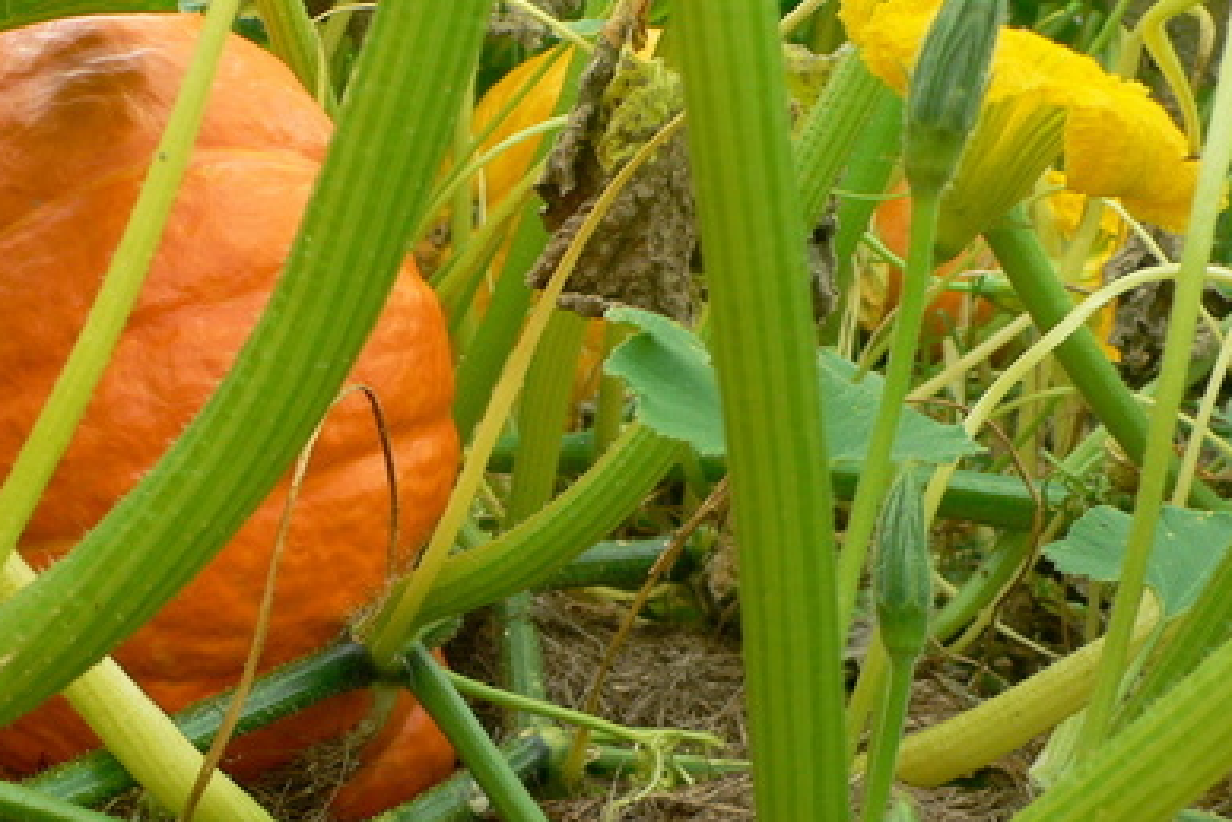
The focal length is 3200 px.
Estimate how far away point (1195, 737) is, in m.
0.68
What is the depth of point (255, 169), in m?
1.08
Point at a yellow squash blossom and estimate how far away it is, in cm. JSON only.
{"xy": [1027, 147], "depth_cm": 85.5}
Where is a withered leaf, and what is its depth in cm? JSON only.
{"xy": [652, 195], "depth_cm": 92.0}
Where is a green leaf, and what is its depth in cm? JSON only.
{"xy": [703, 420], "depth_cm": 82.3}
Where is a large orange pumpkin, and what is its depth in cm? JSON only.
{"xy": [207, 284], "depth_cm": 106.1}
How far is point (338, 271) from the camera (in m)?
0.72
